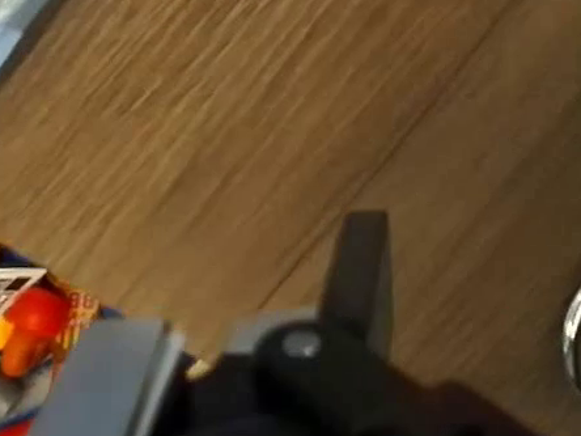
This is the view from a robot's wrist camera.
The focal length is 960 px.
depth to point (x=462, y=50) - 24.2 cm
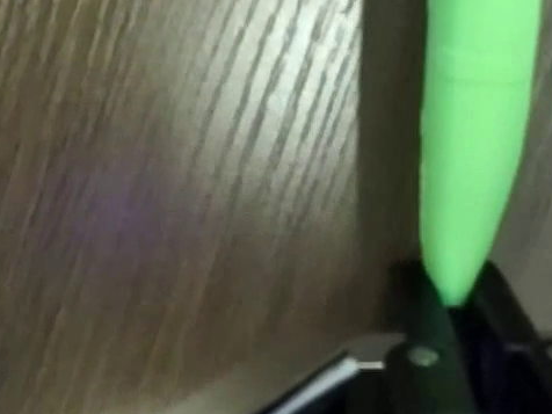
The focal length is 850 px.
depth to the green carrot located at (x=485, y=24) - 14.4 cm
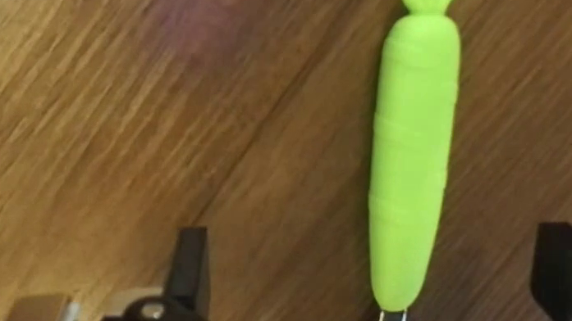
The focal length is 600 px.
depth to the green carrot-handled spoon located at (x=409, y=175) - 17.0 cm
